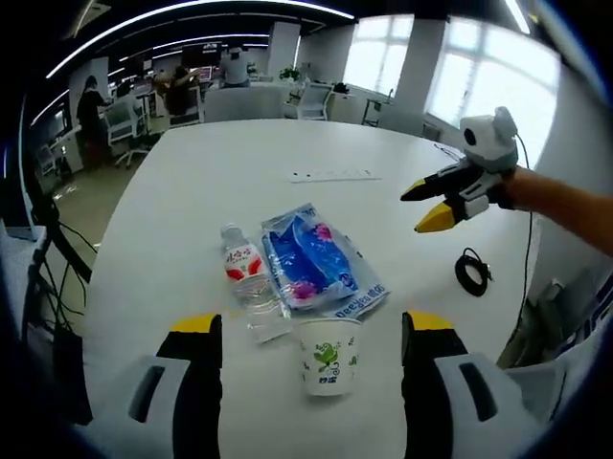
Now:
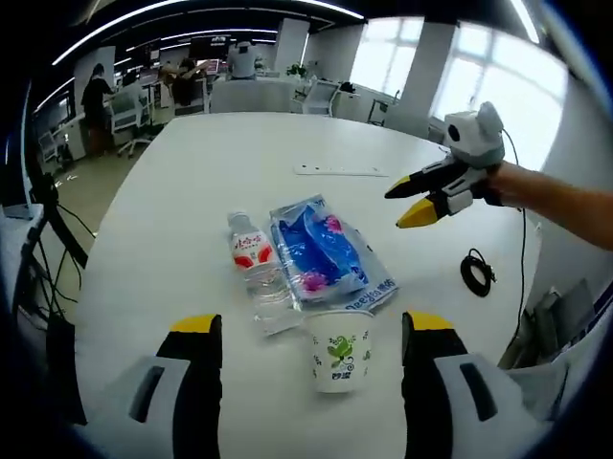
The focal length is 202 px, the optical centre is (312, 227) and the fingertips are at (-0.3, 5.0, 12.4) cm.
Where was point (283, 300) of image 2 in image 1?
[273, 309]
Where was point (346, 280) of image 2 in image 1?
[334, 288]
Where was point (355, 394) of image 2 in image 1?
[344, 397]
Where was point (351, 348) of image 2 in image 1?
[336, 354]
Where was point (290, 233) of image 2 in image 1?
[281, 244]
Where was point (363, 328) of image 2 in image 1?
[348, 335]
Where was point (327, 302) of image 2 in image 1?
[316, 309]
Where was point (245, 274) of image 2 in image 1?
[237, 286]
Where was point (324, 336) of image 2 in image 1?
[311, 342]
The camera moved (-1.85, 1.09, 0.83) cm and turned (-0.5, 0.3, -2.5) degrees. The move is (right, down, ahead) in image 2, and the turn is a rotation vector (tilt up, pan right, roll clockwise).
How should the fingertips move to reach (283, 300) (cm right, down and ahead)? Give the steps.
In image 1: (273, 309)
Lens distortion: too large to triangulate
Depth by eye ≈ 20.3 cm
Right of the camera ≈ -3.0 cm
Down from the camera ≈ 7.8 cm
Offset = (right, down, depth) - fingertips = (-3.0, 7.8, 20.3) - (-0.3, 5.0, 12.4) = (-2.7, 2.8, 7.9) cm
Between the fingers? no
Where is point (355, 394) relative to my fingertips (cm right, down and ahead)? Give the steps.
In image 1: (344, 397)
Lens distortion: too large to triangulate
Depth by eye ≈ 16.5 cm
Right of the camera ≈ 4.9 cm
Down from the camera ≈ 18.8 cm
Offset = (right, down, depth) - fingertips = (4.9, 18.8, 16.5) - (-0.3, 5.0, 12.4) = (5.2, 13.8, 4.1) cm
Between the fingers? no
